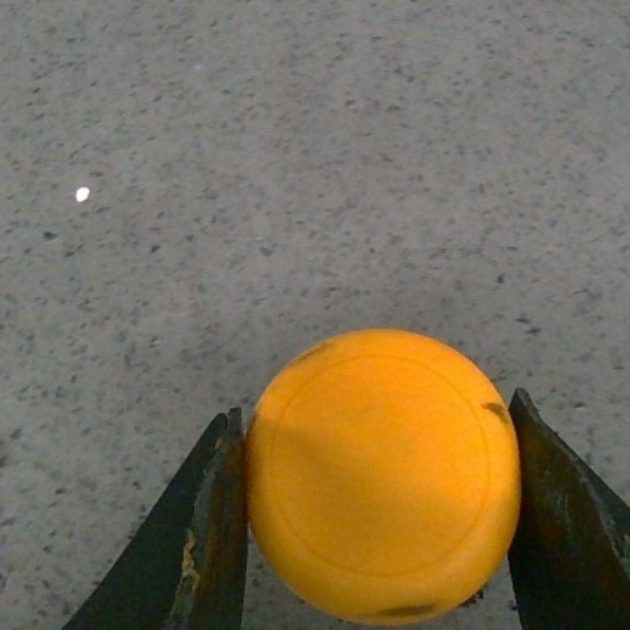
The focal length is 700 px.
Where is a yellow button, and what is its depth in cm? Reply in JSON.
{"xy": [382, 452], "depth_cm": 8.7}
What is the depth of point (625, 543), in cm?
7.2
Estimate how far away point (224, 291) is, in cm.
20.2
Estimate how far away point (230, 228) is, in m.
0.212
